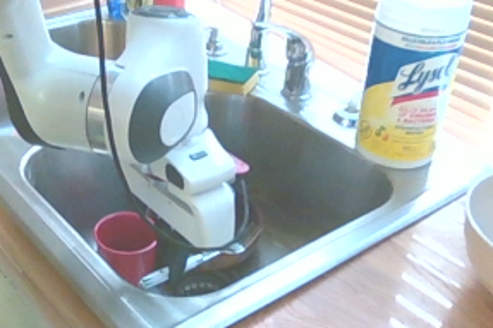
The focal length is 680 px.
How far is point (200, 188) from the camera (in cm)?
70.9
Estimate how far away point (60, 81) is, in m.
0.641
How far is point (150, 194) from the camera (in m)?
0.821
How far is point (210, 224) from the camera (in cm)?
72.8
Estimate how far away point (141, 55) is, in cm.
63.9
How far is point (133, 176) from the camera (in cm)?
84.5
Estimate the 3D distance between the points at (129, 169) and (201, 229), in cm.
16.2
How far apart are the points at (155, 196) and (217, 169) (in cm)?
11.8
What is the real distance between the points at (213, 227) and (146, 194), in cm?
13.0
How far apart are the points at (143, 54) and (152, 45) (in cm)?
1.4
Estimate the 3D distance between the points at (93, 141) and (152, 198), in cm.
19.3
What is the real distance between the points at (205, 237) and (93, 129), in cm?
18.2
